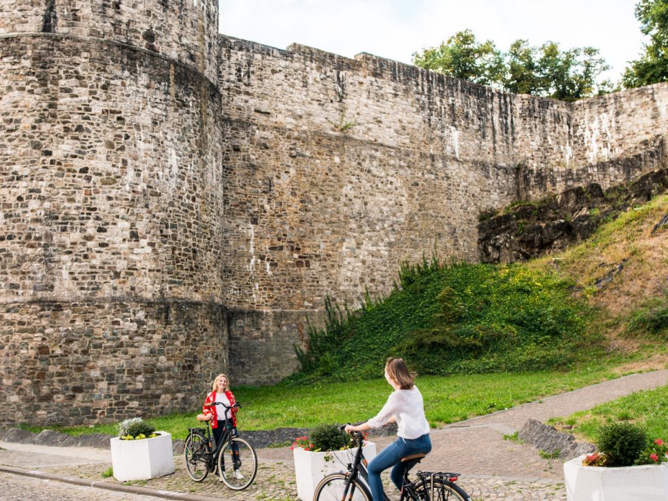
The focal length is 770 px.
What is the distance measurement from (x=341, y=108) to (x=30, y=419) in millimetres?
13441

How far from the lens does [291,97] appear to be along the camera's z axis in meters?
22.7

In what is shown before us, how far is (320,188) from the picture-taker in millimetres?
22857

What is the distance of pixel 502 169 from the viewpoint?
28568mm

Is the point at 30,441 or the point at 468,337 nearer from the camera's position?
the point at 30,441

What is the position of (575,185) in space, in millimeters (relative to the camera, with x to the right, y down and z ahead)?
(8947, -2419, 28615)

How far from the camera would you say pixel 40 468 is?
35.5ft

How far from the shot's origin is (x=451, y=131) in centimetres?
2696

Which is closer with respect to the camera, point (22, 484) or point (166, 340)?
point (22, 484)

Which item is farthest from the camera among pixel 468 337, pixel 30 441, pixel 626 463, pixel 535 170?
pixel 535 170

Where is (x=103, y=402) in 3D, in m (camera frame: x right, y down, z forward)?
(-4.54, 3.00, 15.18)

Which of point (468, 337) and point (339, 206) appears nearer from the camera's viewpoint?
point (468, 337)

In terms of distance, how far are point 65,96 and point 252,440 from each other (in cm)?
855

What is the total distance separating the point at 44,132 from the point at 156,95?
2.55 metres

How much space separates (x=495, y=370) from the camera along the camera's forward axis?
1815 centimetres

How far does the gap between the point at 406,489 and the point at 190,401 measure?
35.6ft

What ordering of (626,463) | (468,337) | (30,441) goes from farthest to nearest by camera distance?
1. (468,337)
2. (30,441)
3. (626,463)

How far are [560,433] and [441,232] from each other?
56.2ft

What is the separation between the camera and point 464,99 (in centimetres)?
2764

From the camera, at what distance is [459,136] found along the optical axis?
27214 millimetres

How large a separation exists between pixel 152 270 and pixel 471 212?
1411 centimetres

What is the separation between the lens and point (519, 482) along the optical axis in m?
7.82

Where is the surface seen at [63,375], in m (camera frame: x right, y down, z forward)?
(-5.29, 2.43, 15.00)
